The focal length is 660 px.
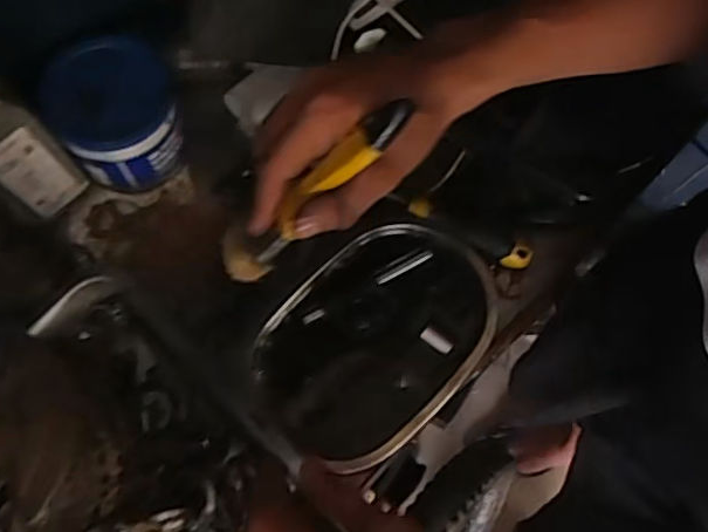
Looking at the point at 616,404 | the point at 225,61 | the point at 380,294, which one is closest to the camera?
the point at 616,404

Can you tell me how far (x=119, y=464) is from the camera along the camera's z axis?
20.63 inches

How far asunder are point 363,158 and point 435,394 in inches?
9.18

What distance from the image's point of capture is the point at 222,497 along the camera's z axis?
502mm

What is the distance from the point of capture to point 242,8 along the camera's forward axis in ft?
1.829

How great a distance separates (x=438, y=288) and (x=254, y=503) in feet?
0.732

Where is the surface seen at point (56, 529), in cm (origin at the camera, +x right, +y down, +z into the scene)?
(-21.7, 19.2, 50.0)

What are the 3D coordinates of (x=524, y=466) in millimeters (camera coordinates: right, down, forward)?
(334, 392, 1280)

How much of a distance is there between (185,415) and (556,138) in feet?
1.262

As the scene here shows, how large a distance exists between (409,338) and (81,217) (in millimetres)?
316

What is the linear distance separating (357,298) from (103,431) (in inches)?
8.83

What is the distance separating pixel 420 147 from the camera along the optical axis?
15.61 inches

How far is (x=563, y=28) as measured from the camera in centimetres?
39.6

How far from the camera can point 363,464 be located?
1.674 ft

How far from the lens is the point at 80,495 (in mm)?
509

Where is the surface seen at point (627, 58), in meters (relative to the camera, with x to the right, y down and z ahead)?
(0.180, -0.137, 0.428)

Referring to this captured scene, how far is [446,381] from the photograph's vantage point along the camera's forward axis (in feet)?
1.749

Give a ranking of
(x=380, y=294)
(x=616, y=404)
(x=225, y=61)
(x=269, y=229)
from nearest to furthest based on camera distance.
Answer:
(x=269, y=229), (x=616, y=404), (x=380, y=294), (x=225, y=61)

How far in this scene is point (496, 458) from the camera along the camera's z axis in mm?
853

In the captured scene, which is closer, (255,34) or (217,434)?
(217,434)

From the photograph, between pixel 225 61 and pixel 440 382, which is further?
pixel 225 61

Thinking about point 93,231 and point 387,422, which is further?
point 93,231

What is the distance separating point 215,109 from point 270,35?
111 mm
